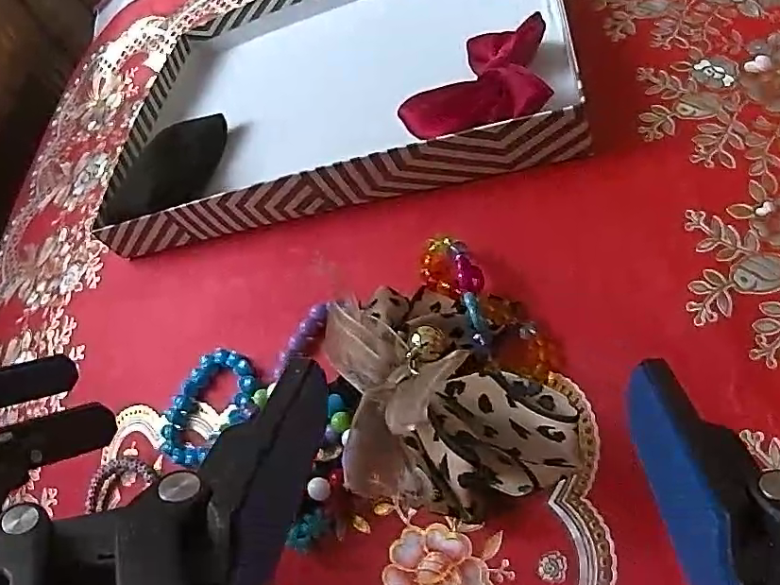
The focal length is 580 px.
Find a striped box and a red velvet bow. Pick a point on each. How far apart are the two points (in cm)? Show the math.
Striped box: pixel (545, 138), depth ≈ 27.7 cm
Red velvet bow: pixel (502, 92), depth ≈ 30.4 cm
Offset in the image plane ≈ 3.4 cm
Depth offset = 30.4 − 27.7 = 2.7 cm
Distance = √(offset in the image plane² + depth offset²) = √(3.4² + 2.7²) = 4.3 cm
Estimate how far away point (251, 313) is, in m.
0.302
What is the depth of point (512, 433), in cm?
17.3
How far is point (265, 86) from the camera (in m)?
0.426
